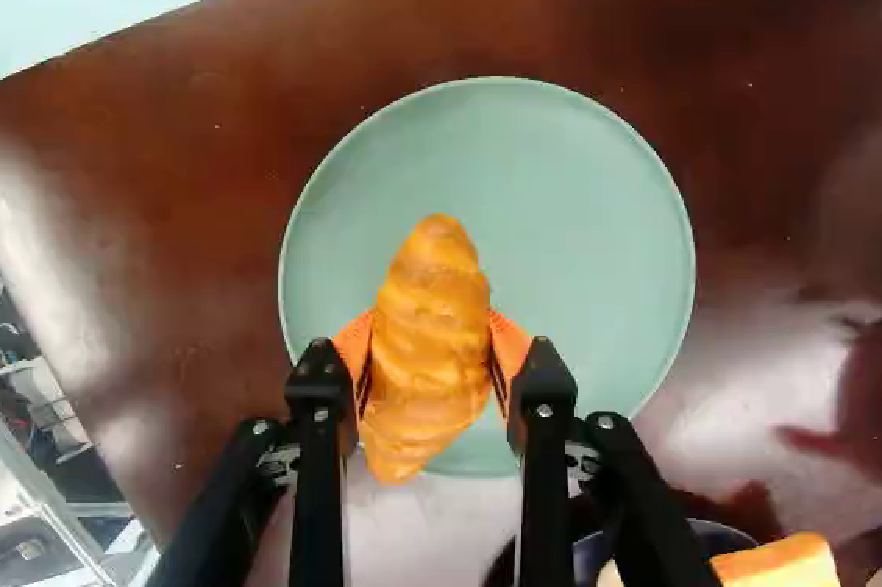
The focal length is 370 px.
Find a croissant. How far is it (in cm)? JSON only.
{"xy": [431, 383], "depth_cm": 16.1}
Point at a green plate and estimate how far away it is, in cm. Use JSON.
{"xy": [569, 208], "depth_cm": 22.8}
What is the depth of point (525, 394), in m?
0.128
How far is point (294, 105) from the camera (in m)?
0.220
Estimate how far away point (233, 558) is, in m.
0.096
